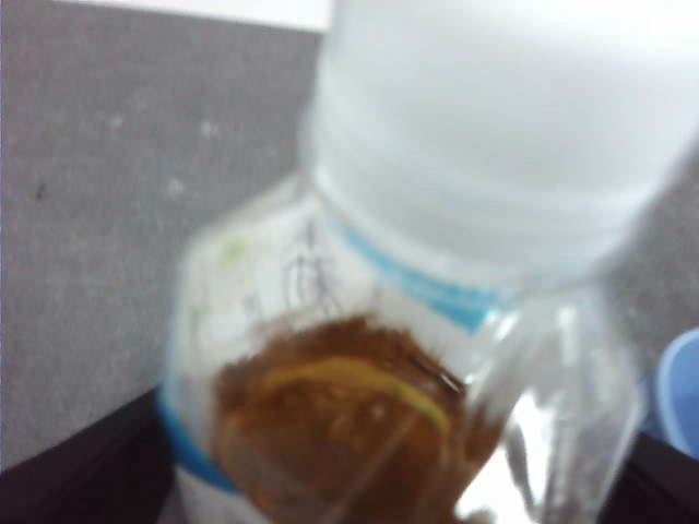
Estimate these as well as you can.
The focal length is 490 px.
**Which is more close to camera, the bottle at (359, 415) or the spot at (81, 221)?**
The bottle at (359, 415)

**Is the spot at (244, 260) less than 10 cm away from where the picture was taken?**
No

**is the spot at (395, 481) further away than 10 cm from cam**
Yes

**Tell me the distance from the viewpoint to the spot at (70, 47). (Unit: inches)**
17.0 in

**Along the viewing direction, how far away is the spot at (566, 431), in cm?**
9.7 cm

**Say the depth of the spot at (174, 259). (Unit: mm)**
289 mm

